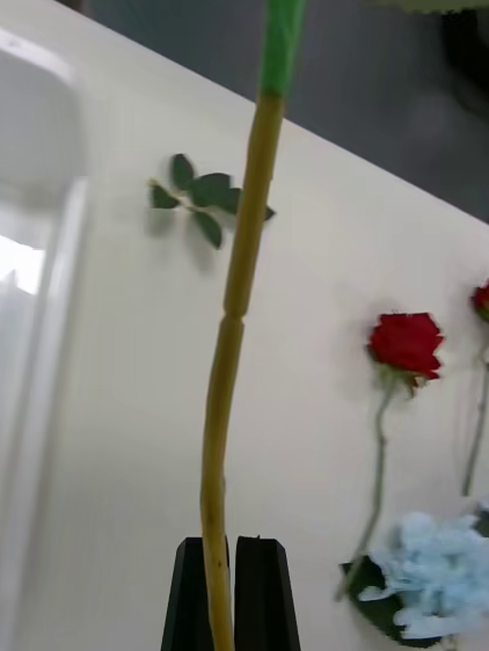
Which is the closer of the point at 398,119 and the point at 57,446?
the point at 57,446

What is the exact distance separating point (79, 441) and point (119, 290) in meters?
0.13

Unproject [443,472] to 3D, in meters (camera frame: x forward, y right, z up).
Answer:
(0.540, 0.235, -0.174)

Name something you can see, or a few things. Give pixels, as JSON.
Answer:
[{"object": "stem", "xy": [238, 324]}]

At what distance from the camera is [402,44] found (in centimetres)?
227.7

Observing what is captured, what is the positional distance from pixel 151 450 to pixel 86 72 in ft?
1.14

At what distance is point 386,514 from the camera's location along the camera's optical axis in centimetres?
47.8

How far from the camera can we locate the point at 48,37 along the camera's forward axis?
1.325ft

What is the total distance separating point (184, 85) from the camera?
47.6cm

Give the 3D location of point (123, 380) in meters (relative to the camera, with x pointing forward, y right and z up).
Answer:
(0.367, -0.098, -0.045)

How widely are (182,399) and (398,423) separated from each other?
266mm

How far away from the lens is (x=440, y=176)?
7.038ft

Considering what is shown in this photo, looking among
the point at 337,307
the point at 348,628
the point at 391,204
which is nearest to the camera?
the point at 348,628

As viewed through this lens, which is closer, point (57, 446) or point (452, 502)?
point (57, 446)

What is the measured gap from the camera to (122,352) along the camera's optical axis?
14.63 inches

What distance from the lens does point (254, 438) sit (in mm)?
417

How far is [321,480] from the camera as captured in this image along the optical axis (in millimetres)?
445

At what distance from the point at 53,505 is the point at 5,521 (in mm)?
33
